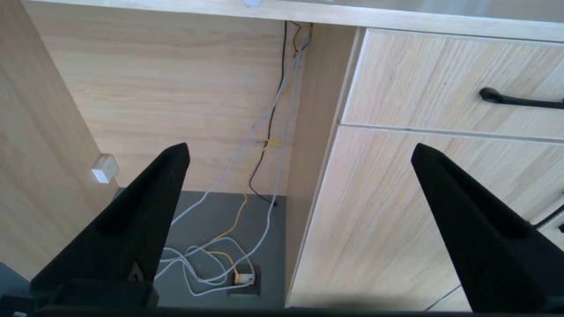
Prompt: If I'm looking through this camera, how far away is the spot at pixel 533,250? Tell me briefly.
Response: It's 7.8 centimeters away.

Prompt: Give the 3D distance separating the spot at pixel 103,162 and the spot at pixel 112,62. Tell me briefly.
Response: Somewhere around 40.7 centimeters.

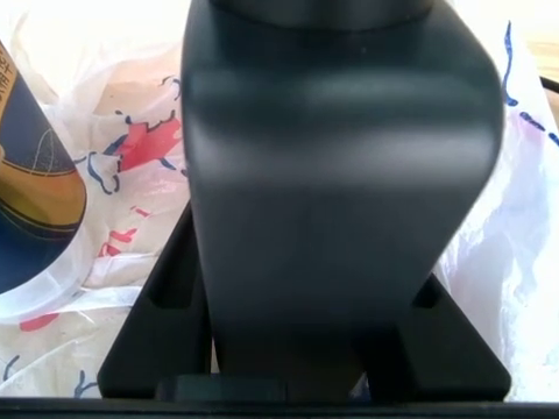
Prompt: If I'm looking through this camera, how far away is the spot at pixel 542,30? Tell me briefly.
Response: It's 29.6 centimeters away.

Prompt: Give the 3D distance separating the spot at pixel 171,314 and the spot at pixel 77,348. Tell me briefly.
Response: Somewhere around 6.8 centimeters.

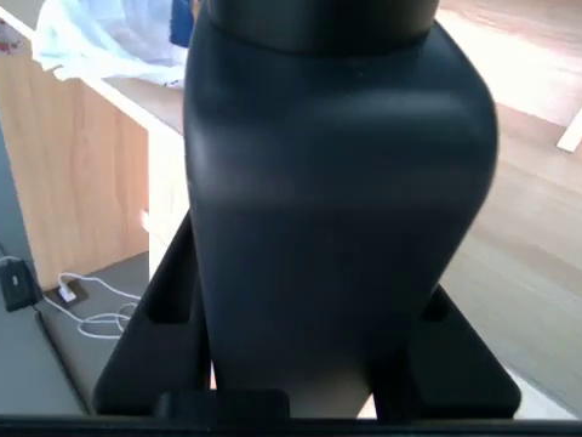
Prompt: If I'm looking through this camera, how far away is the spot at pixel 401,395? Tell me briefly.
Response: It's 7.6 centimeters away.

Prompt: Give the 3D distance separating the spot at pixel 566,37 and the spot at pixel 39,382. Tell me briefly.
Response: Somewhere around 139.1 centimeters.

